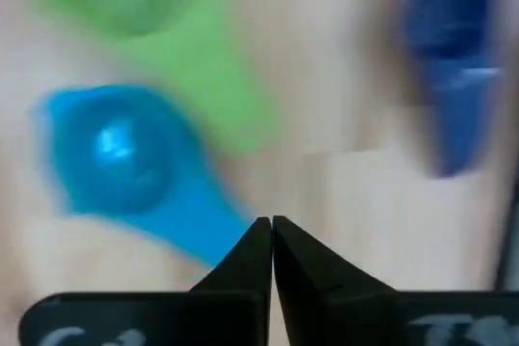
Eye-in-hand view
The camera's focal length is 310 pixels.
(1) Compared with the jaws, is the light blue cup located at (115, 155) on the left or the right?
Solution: left
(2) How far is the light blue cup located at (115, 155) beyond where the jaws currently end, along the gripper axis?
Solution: roughly 2.8 in
